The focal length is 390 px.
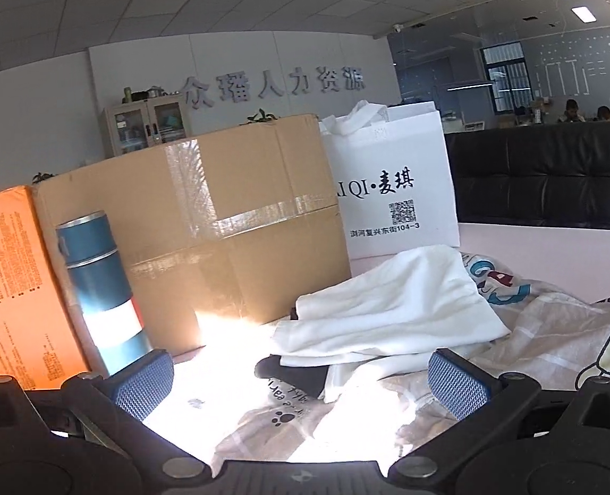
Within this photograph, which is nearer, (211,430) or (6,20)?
(211,430)

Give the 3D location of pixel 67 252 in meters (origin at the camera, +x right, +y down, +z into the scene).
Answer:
(-0.252, 0.004, 0.369)

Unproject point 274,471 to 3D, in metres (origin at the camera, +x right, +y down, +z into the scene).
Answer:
(-0.004, 0.032, 0.050)

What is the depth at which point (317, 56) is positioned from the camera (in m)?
5.01

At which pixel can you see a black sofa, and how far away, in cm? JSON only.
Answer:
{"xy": [604, 180], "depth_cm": 114.5}

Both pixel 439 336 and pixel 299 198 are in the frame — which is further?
pixel 299 198

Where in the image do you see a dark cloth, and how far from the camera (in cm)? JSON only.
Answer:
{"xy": [295, 374], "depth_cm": 37.1}

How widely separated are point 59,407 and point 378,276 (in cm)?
45.9

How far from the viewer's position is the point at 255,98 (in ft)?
14.81

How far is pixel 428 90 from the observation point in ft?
20.04

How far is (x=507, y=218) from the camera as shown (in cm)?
153.5

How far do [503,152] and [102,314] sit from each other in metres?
1.63

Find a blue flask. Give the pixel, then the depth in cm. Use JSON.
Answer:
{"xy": [99, 287], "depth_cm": 38.4}

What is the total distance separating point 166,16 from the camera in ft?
10.70

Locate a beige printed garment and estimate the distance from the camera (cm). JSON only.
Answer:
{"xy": [577, 361], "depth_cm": 24.5}

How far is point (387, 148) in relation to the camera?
24.80 inches

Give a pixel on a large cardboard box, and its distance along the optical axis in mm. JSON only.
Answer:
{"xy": [215, 223], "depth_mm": 513}

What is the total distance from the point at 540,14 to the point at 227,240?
252.24 inches

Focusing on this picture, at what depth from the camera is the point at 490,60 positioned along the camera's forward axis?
5663 mm

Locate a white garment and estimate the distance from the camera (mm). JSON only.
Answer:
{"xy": [391, 313], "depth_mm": 418}

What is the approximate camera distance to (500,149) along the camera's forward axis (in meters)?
1.52

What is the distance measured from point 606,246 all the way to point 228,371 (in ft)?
2.01

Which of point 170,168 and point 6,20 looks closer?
point 170,168
